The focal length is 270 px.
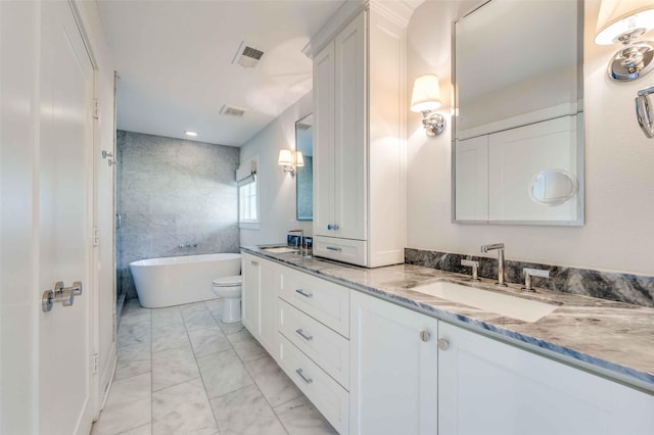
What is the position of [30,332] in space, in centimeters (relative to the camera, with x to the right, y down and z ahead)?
(-86, 33, 79)

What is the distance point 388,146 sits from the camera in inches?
68.5

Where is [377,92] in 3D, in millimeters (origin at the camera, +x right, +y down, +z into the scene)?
(313, -774, 1689)

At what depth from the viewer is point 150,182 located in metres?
4.30

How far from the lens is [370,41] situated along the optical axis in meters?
1.65

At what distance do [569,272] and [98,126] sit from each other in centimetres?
258

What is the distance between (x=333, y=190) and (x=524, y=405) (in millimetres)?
1479

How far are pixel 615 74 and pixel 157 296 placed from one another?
4.52m

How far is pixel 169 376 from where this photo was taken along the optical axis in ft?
6.71

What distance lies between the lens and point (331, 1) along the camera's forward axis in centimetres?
172

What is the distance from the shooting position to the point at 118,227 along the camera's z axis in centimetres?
388

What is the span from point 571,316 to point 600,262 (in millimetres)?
377

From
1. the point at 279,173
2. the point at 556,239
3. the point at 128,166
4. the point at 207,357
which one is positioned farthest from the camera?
the point at 128,166

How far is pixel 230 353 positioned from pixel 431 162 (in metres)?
2.23

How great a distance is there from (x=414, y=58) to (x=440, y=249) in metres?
1.23

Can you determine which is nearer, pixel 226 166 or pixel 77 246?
pixel 77 246

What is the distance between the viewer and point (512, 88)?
4.34ft

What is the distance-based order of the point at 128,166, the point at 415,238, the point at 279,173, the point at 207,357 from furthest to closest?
1. the point at 128,166
2. the point at 279,173
3. the point at 207,357
4. the point at 415,238

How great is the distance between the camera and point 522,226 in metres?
1.28

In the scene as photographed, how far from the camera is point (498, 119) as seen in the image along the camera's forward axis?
1362mm

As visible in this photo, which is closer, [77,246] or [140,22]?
[77,246]

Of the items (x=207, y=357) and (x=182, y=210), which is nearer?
(x=207, y=357)

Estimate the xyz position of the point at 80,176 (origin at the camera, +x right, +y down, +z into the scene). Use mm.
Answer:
(-1233, -207, 1366)
